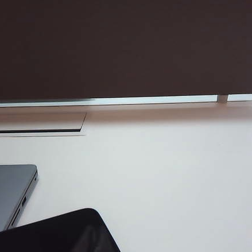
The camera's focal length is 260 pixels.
Q1. Ignoring left-right and up-down, how far ahead of the fingers along the gripper's pointing direction is the phone at (20,247)? Give it in inches.
A1. 3.8

Q2. For alignment with the phone at (20,247), how should the TCP move sideways and vertically in the tool frame? Give it in inches. Positive means right and up.
A2. [-3.6, -5.6]

